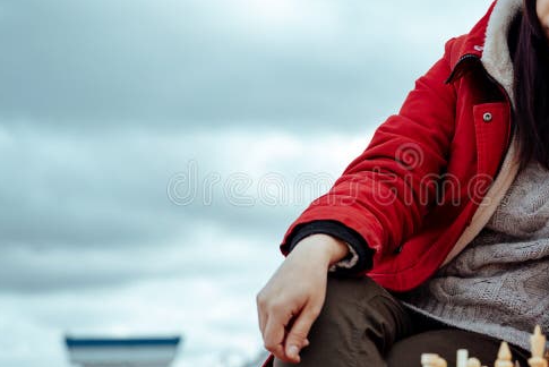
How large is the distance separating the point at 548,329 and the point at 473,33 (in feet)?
2.07

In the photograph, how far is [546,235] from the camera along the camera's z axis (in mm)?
2057

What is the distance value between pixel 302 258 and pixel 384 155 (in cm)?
43

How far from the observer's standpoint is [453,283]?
2.07 m

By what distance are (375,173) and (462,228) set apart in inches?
8.3

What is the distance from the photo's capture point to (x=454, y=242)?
206 cm

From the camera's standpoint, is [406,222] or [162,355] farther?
[162,355]

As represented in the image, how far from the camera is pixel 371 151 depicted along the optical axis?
82.7 inches

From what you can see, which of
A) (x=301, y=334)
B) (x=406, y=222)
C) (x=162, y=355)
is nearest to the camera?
(x=301, y=334)

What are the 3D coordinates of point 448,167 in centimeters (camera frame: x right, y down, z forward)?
(37, -3, 215)

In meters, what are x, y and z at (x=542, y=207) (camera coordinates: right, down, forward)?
(0.54, 0.05, 2.03)

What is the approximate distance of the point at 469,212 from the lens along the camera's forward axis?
2047 millimetres

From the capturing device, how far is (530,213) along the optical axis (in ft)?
6.68

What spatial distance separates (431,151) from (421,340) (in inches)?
15.9

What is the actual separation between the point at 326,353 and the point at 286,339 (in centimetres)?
7

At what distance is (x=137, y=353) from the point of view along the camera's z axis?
238ft

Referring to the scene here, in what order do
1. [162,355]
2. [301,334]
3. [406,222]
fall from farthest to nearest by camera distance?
[162,355], [406,222], [301,334]

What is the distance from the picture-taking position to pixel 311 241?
5.86 feet

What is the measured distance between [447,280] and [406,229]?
0.14 m

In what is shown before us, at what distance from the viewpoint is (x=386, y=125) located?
218 cm

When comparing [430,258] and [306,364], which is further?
[430,258]

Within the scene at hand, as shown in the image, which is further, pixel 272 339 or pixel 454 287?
pixel 454 287

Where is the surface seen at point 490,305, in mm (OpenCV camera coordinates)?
(429, 242, 2019)
